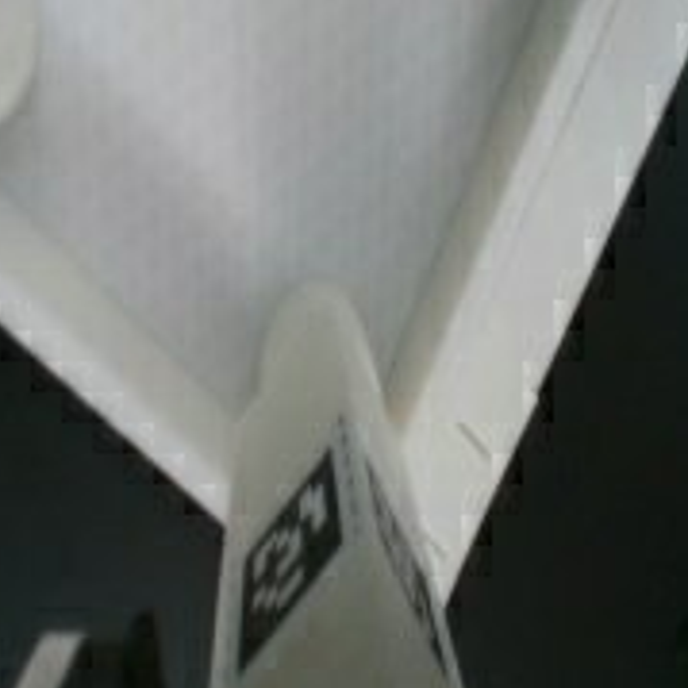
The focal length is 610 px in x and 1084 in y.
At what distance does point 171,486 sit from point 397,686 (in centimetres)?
12.8

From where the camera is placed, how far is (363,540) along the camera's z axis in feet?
0.30

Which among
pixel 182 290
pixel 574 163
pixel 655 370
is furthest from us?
pixel 655 370

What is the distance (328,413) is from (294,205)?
74 millimetres

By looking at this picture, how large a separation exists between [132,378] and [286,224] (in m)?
0.05

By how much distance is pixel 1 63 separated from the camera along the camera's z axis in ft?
0.45

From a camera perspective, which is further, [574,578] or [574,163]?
[574,578]

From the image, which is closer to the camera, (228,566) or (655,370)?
(228,566)

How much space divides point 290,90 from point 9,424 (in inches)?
3.80

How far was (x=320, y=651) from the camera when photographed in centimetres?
8.5

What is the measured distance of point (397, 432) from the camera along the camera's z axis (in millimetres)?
165

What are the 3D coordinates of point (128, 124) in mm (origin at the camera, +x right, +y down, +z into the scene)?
(-56, -32, 164)

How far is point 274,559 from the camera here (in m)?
0.09

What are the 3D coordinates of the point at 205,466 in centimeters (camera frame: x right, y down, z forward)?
(-3.5, 1.7, 15.5)

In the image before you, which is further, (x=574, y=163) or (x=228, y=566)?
(x=574, y=163)

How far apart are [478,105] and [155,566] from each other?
126 millimetres

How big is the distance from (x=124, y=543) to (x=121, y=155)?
0.07 meters

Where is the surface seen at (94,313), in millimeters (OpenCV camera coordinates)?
(-64, -4, 159)

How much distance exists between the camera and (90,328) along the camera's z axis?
15.4cm

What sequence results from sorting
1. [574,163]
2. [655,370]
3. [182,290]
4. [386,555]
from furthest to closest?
1. [655,370]
2. [182,290]
3. [574,163]
4. [386,555]

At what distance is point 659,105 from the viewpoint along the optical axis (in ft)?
0.50

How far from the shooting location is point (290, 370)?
12.9 cm

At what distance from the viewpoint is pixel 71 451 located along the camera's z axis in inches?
7.18
